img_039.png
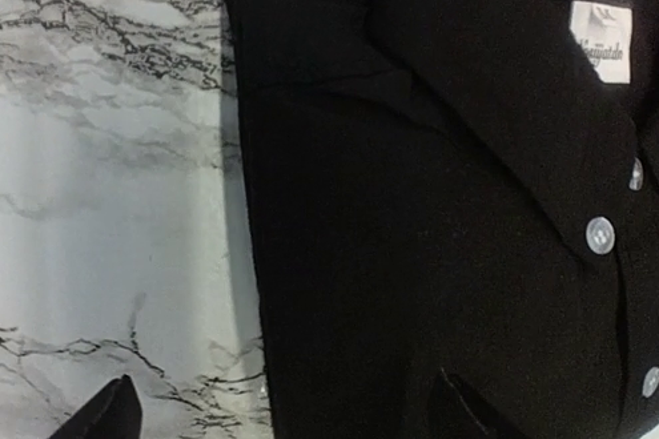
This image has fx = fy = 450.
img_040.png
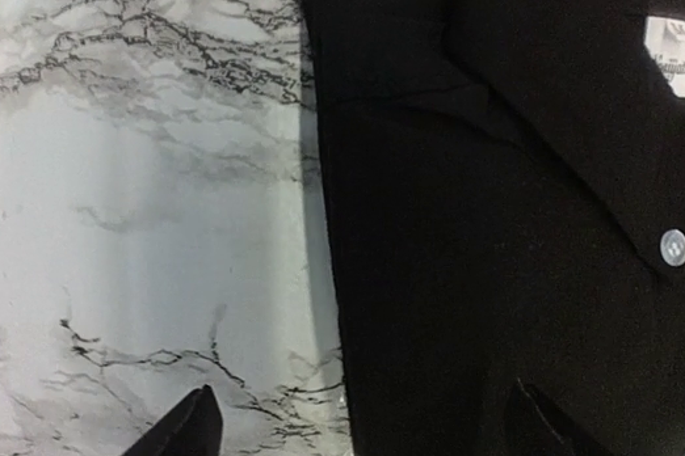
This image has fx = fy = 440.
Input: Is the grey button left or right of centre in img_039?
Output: Right
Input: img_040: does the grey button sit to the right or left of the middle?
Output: Right
